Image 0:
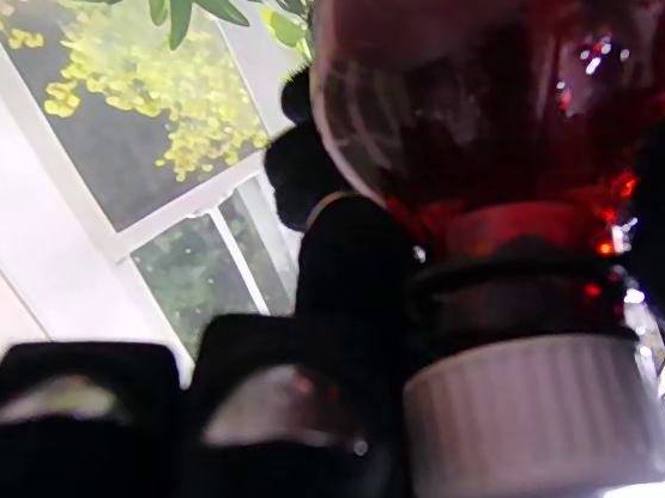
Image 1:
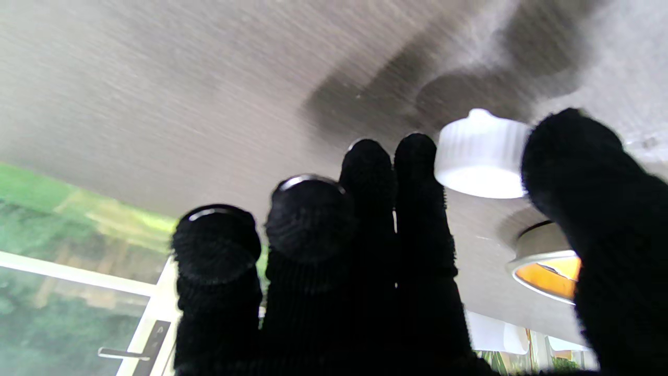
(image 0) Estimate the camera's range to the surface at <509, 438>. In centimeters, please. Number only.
7.1
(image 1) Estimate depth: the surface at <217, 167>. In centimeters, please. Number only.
17.9
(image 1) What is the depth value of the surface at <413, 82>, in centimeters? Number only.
9.0
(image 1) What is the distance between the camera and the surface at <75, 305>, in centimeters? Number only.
29.4
